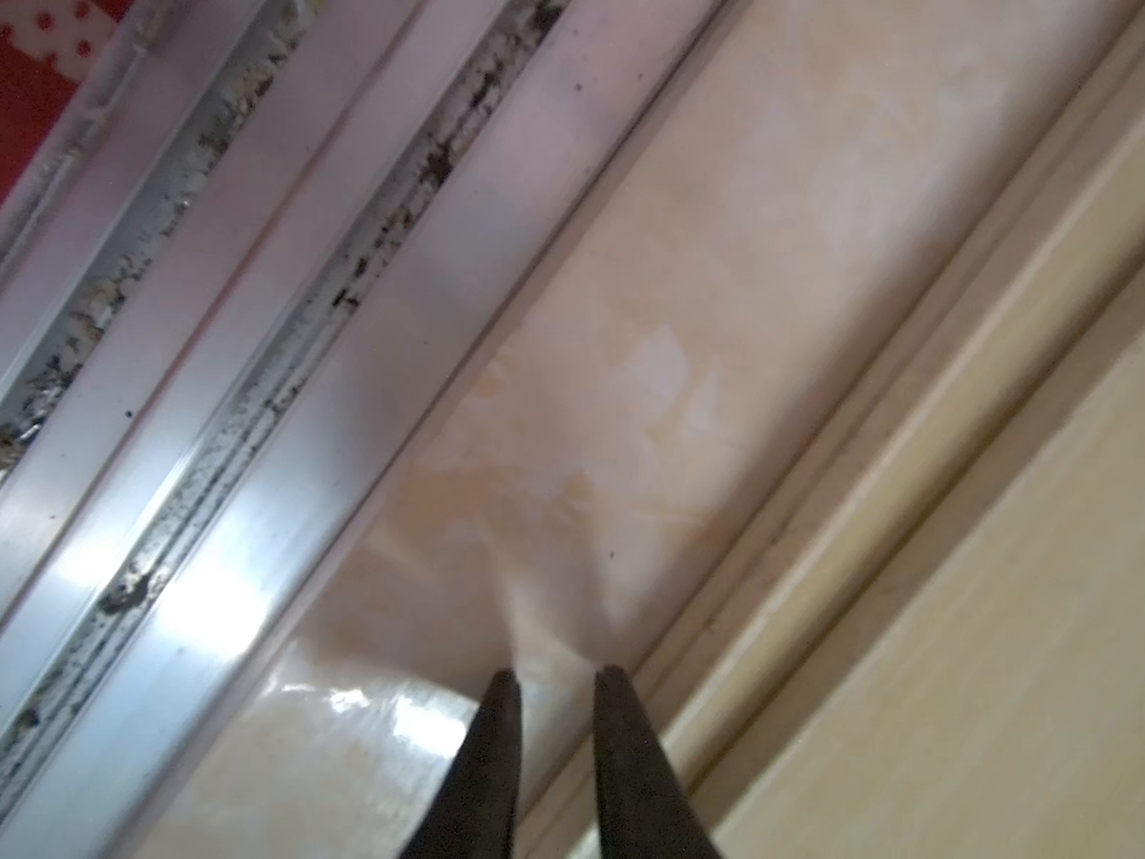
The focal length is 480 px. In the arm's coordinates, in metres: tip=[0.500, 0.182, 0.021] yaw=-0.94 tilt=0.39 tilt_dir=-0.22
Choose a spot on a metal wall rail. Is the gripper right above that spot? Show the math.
Metal wall rail: pixel (144, 326)
Spot straight below the gripper: (549, 682)
Offset right in the image ≈ -0.079 m
Offset up in the image ≈ 0.066 m
Image right, in the arm's axes = (cos(yaw), sin(yaw)) = (cos(-0.94), sin(-0.94)) = (0.590, -0.808)
Image up, in the arm's axes = (-sin(yaw), cos(yaw)) = (0.808, 0.590)
Move = offset right · image right + offset up · image up = -0.079 · (0.590, -0.808) + 0.066 · (0.808, 0.590) = (0.007, 0.103) m
New position = tip + move = (0.500, 0.182) + (0.007, 0.103) = (0.507, 0.285) m
Length of the move = √(0.007² + 0.103²) = 0.103 m
Lined up (within 0.02 m)? 0.103 ≥ 0.02, so no
